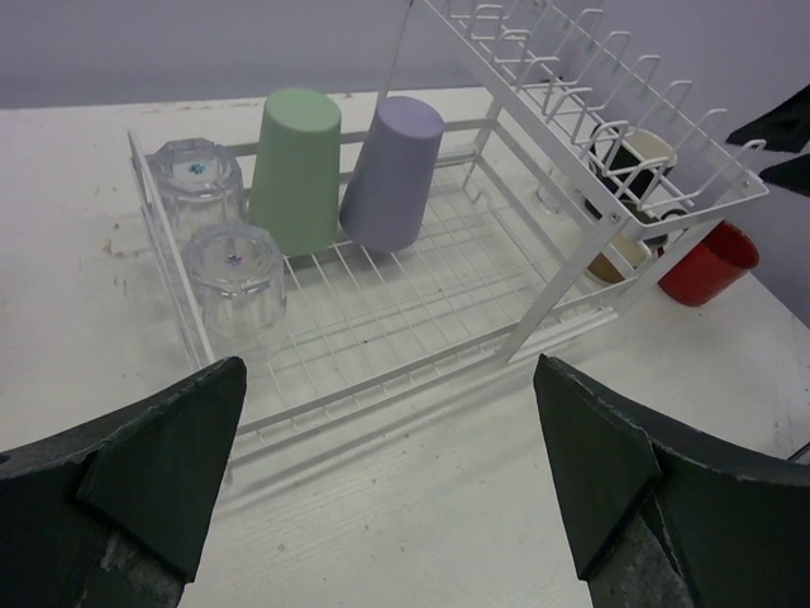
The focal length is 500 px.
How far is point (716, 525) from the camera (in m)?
0.06
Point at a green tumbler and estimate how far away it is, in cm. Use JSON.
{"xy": [296, 174], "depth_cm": 40.2}
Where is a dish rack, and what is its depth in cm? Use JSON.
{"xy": [494, 288], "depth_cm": 57.2}
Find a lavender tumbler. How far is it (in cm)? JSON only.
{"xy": [389, 186], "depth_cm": 44.5}
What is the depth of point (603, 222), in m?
0.32
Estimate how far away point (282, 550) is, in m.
0.36
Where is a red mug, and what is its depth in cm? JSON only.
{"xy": [727, 253], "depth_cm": 62.8}
